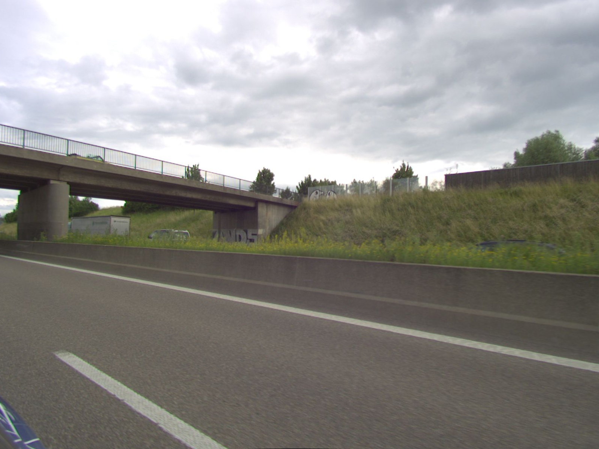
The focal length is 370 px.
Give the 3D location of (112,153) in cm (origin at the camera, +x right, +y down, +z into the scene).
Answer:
(-1355, -503, 2700)

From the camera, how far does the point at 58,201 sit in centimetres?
2413

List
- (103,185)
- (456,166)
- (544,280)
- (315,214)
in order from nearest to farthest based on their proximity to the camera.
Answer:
(544,280) < (103,185) < (456,166) < (315,214)

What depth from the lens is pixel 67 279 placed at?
11584 mm

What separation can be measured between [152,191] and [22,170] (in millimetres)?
9558

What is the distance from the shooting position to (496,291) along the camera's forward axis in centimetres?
538

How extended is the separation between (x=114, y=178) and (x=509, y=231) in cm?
2972

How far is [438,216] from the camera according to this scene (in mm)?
32971

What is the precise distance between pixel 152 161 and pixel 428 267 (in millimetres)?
28218

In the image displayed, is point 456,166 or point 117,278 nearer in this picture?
point 117,278

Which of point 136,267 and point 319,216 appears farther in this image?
point 319,216

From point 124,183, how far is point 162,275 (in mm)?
20615

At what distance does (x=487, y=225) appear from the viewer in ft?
96.2

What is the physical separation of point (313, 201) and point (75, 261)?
33474 mm

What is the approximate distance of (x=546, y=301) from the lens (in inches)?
195

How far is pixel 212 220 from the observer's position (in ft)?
193

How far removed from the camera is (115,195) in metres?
33.1

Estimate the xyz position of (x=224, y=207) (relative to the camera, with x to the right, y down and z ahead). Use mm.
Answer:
(-9189, -1970, 45370)

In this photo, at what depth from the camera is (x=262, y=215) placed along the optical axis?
144ft

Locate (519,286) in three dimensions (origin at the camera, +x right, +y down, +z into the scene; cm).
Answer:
(302, 82, 515)

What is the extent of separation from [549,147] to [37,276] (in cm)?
3772

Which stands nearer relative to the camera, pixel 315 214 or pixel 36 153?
pixel 36 153

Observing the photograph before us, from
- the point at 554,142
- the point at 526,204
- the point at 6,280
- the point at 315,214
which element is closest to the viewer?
the point at 6,280
